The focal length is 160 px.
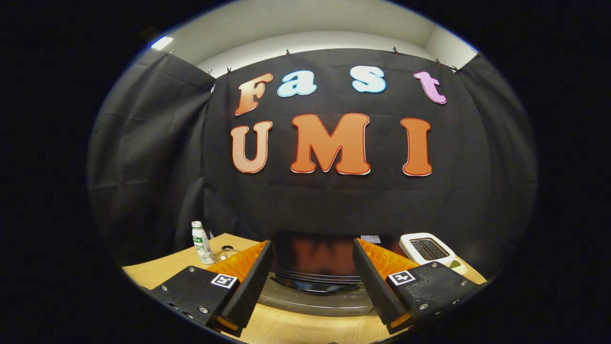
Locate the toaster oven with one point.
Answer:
(315, 268)

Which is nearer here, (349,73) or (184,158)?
(349,73)

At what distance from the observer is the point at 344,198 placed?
631 millimetres

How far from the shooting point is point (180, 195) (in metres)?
0.68

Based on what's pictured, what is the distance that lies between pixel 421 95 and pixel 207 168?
127.9 cm

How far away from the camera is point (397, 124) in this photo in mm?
570

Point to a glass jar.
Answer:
(226, 252)

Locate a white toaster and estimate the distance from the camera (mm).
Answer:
[426, 248], 273 mm

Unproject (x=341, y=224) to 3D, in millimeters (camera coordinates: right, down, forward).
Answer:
(131, 228, 633)

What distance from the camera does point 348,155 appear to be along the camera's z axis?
2.047 feet

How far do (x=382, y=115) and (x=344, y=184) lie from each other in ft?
1.27

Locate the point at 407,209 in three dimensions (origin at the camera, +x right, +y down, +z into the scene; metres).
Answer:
(0.416, 0.151, 0.566)

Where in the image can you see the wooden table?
(157, 272)

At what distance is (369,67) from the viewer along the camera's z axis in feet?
1.94

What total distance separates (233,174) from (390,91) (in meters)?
0.94

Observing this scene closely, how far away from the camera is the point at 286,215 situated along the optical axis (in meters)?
0.70

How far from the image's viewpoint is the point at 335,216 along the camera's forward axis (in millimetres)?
640

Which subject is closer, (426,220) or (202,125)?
(426,220)

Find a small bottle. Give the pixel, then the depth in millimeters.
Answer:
(202,243), 350 millimeters

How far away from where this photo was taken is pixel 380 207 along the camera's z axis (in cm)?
59.6

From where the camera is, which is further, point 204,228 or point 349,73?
point 204,228

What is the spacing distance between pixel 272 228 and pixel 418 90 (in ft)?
3.67
